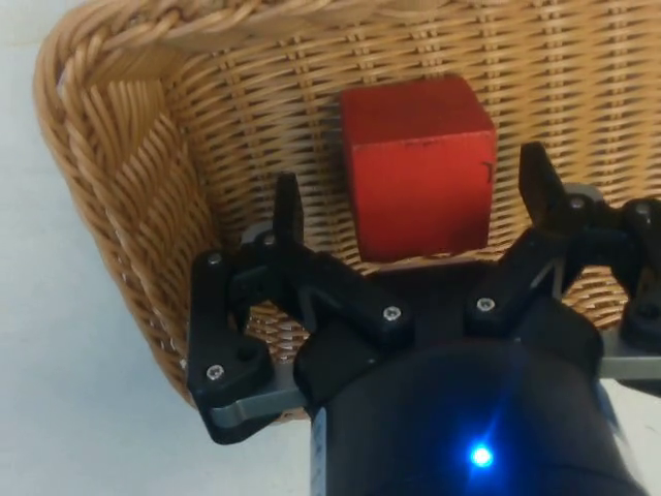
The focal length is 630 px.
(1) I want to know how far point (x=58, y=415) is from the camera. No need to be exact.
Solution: 380 millimetres
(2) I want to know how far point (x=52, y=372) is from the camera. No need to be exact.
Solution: 356 millimetres
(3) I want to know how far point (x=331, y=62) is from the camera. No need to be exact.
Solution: 242 millimetres
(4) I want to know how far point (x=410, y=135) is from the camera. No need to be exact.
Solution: 206 millimetres
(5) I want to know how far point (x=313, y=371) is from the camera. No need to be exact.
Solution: 138 millimetres
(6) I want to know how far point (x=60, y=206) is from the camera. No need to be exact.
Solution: 289 millimetres
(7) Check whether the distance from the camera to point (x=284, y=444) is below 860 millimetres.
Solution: yes
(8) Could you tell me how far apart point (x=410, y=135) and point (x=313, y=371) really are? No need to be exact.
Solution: 99 millimetres
